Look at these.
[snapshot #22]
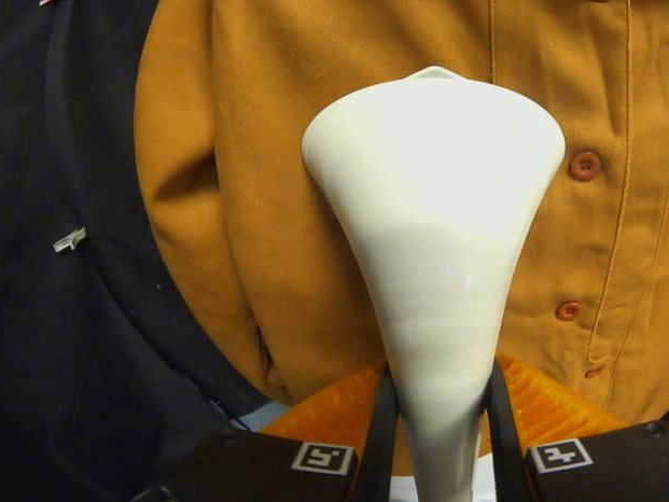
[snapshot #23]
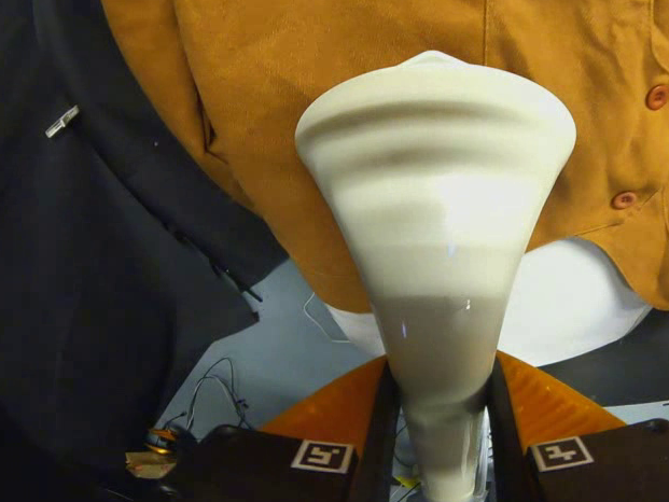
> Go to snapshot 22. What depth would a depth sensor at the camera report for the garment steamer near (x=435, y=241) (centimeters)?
10.2 cm
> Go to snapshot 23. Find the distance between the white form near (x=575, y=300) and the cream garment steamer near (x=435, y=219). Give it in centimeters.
17.2 cm
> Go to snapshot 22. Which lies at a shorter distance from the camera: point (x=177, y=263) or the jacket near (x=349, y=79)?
The jacket near (x=349, y=79)
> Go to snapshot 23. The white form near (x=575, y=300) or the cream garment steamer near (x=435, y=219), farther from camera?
The white form
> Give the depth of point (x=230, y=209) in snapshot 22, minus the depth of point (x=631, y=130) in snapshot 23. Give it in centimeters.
6.8 cm
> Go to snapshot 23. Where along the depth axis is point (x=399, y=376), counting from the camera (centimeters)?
12.1 cm
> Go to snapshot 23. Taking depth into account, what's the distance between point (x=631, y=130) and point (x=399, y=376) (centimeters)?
14.6 cm
